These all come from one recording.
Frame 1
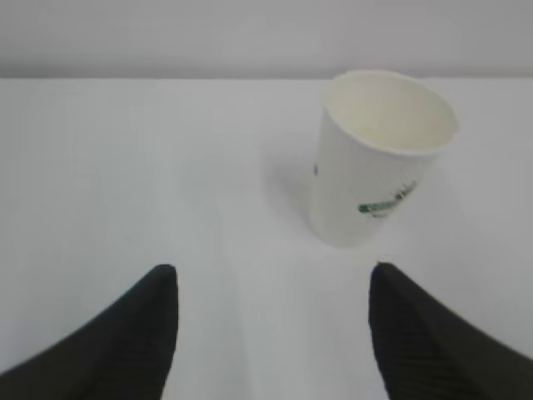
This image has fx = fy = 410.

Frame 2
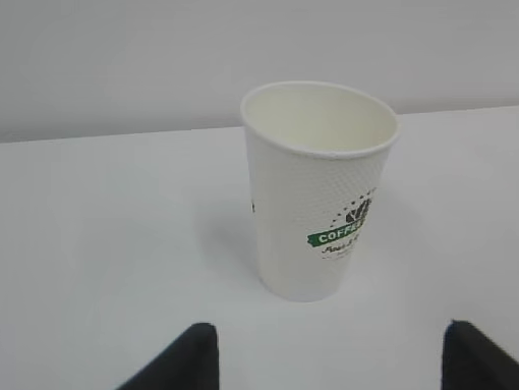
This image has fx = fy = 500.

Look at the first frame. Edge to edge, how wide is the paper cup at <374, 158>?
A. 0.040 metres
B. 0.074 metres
B. 0.074 metres
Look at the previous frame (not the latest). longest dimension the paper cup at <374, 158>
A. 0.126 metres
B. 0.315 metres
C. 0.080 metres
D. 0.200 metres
A. 0.126 metres
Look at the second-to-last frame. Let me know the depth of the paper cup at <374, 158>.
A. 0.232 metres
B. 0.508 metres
A. 0.232 metres
